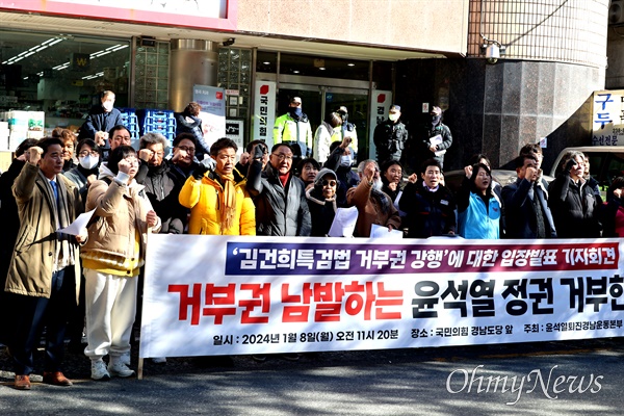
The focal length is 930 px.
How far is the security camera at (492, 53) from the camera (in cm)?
1832.8
